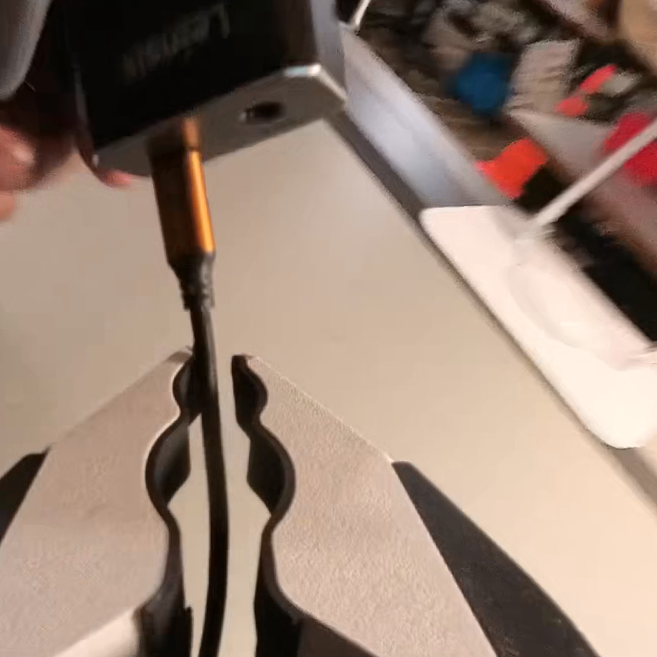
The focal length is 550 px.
Which one is less deep in the scene, the surface at (190, 163) or the surface at (453, 628)? -> The surface at (453, 628).
Which of the surface at (570, 114) and the surface at (279, 643) is at the front, depth-wise? -> The surface at (279, 643).
Along the viewing direction, how far away is the surface at (628, 39)? Use cm. -> ~48.7 centimeters.
Camera-wise, the surface at (472, 426) or the surface at (337, 209), which is closer? -> The surface at (472, 426).
